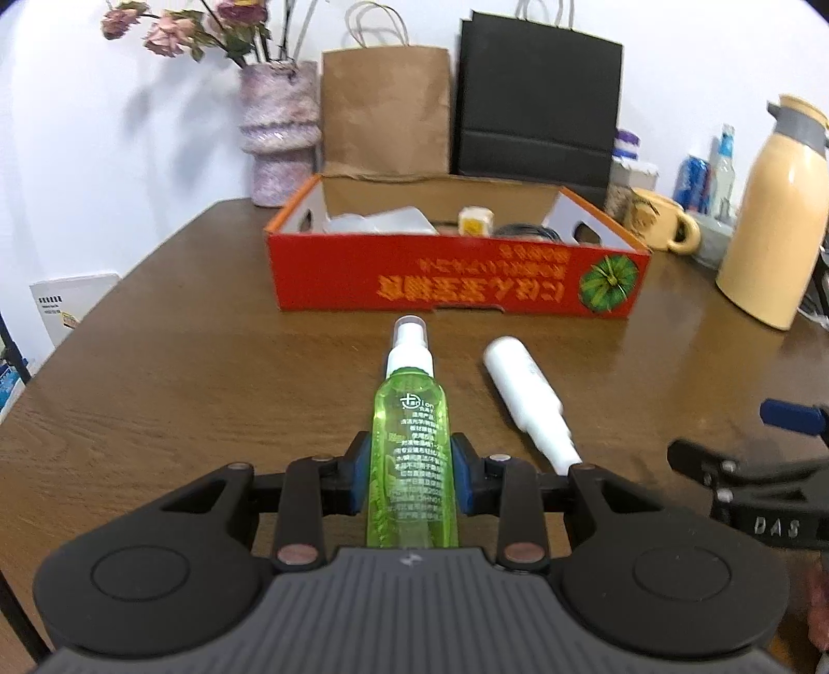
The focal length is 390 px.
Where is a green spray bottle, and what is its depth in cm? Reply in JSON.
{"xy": [410, 480], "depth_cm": 12.3}
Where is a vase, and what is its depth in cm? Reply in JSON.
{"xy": [280, 108], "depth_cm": 46.3}
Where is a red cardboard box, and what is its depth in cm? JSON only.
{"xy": [401, 272], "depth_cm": 29.5}
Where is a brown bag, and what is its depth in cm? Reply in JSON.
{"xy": [384, 97], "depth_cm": 51.4}
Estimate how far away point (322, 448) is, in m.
0.205
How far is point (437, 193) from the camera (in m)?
0.472
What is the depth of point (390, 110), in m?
0.524
